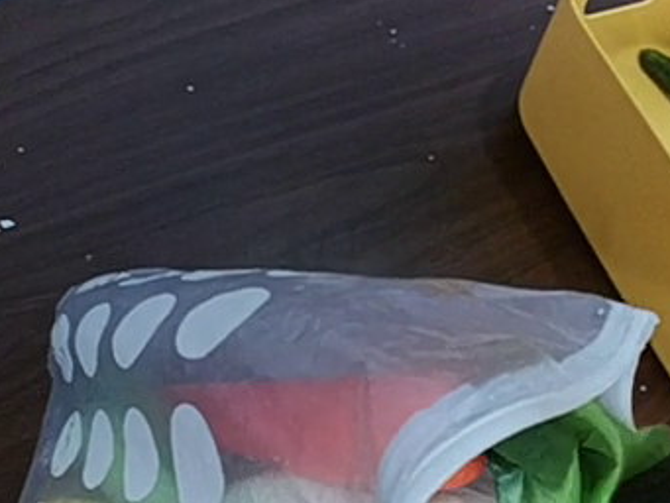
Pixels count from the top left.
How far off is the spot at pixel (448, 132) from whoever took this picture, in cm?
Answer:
40.7 cm
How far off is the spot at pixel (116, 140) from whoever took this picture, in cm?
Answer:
37.2 cm
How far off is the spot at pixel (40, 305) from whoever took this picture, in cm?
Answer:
32.9 cm
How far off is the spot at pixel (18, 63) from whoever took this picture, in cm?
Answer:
38.2 cm
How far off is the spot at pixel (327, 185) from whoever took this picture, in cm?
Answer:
38.0 cm
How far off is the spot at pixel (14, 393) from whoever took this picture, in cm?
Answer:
31.1 cm
